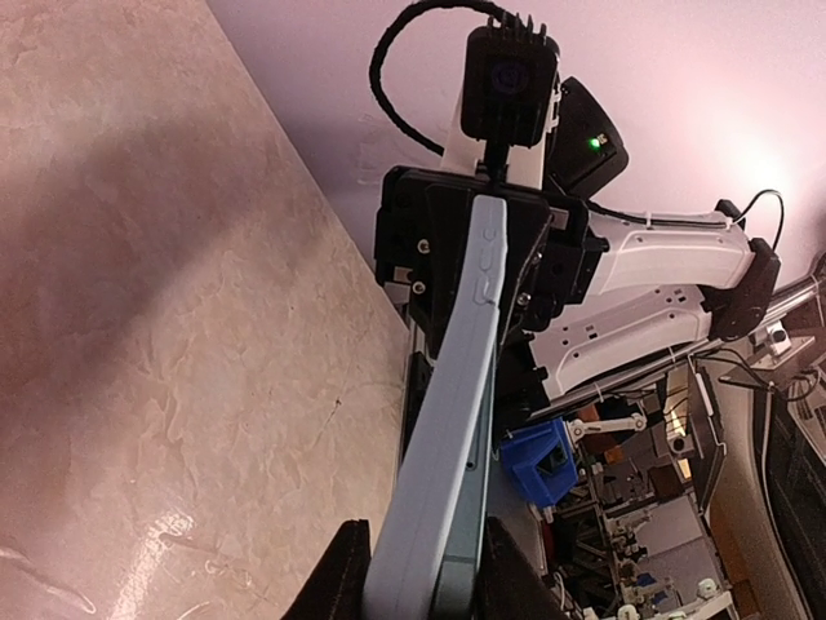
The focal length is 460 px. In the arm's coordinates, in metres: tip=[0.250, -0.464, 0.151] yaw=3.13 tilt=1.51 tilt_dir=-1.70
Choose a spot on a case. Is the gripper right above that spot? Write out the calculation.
Case: pixel (445, 428)
Going straight down, the gripper lands at: (111, 583)
Offset right in the image ≈ -0.023 m, after correcting for the viewing angle (in raw pixels, the point is right of the landing spot)
Offset up in the image ≈ 0.008 m
Image right, in the arm's axes = (cos(yaw), sin(yaw)) = (cos(3.13), sin(3.13)) = (-1.000, 0.012)
Image up, in the arm's axes = (-sin(yaw), cos(yaw)) = (-0.012, -1.000)
Move = offset right * image right + offset up * image up = -0.023 * (-1.000, 0.012) + 0.008 * (-0.012, -1.000) = (0.023, -0.008) m
Target = tip + move = (0.250, -0.464) + (0.023, -0.008) = (0.273, -0.472) m
Distance to move = sqrt(0.023^2 + (-0.008)^2) = 0.024 m
Lined up (within 0.02 m)? 0.024 >= 0.02, so no
